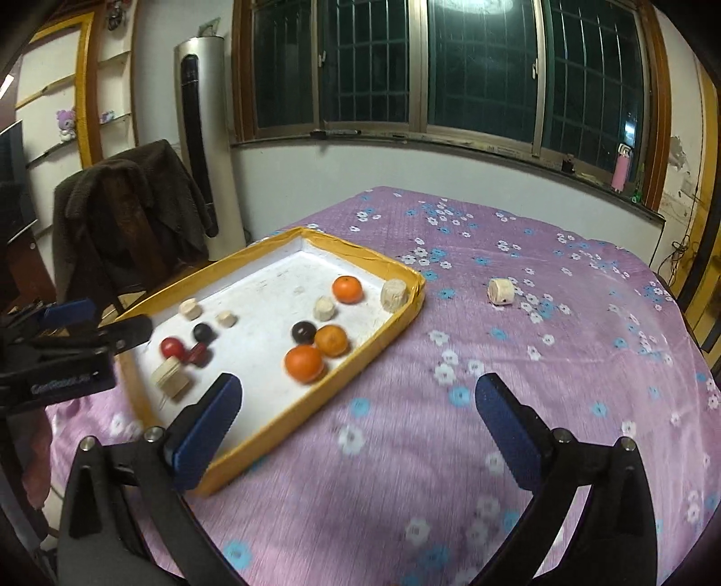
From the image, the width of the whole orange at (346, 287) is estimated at 3.4 cm.
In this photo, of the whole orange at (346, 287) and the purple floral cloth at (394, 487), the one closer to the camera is the purple floral cloth.
